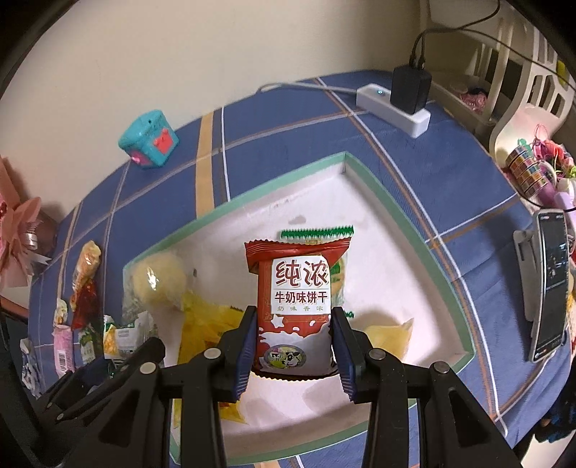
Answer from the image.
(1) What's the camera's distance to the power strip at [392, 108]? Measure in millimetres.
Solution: 237 mm.
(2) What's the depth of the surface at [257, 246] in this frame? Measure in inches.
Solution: 4.7 in.
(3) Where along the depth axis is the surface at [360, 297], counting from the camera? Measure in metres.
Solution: 0.183 m.
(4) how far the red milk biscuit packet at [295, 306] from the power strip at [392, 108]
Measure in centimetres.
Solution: 29.7 cm.
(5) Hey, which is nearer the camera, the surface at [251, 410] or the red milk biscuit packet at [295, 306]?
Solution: The red milk biscuit packet at [295, 306].
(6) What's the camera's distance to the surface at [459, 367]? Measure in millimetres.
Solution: 121 mm.
